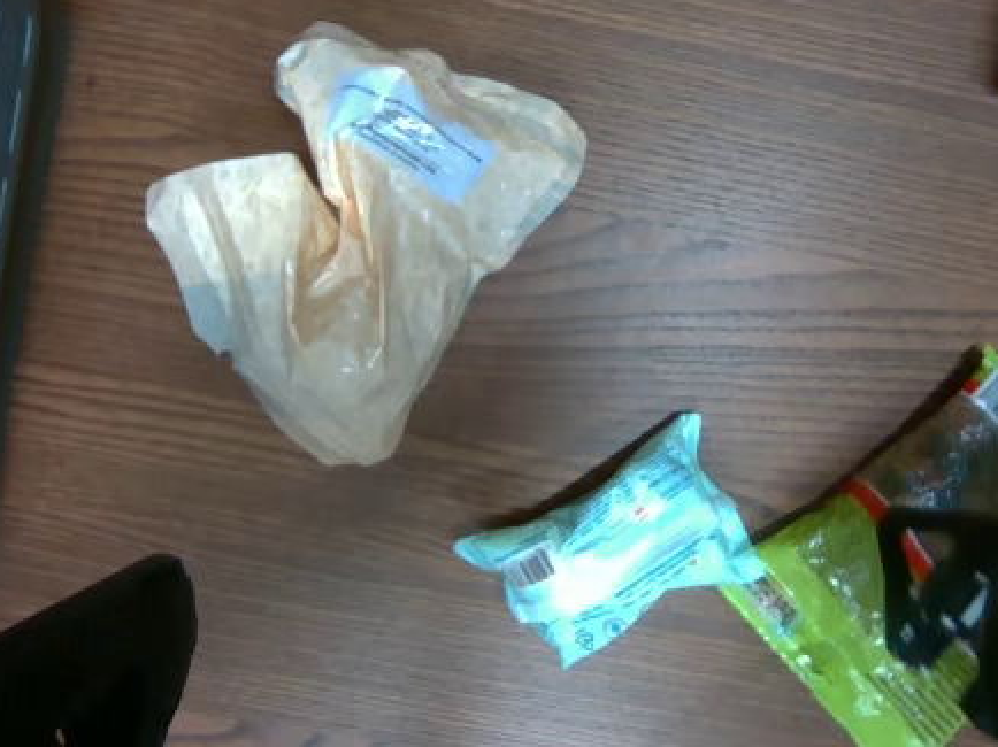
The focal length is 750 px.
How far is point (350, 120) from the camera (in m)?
0.302
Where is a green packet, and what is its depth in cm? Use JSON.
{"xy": [985, 458], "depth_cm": 36.5}
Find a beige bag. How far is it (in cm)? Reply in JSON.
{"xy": [327, 276], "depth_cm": 30.4}
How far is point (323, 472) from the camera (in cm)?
37.1
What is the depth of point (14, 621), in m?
0.369
